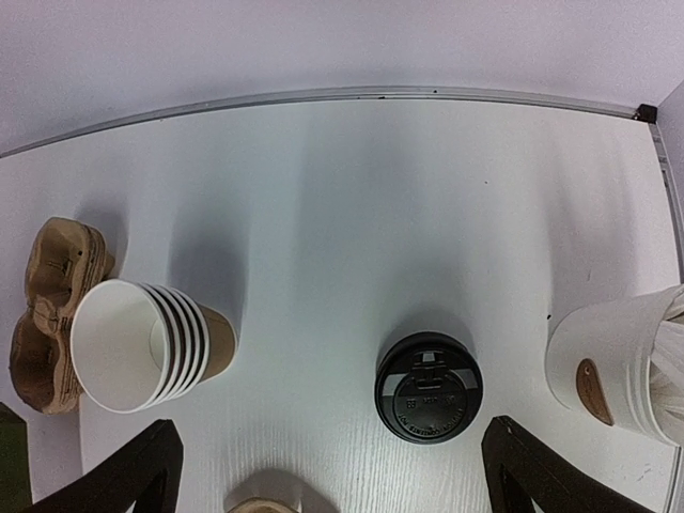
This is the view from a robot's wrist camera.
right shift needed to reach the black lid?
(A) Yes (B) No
A
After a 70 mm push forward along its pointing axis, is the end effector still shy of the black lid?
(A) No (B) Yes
B
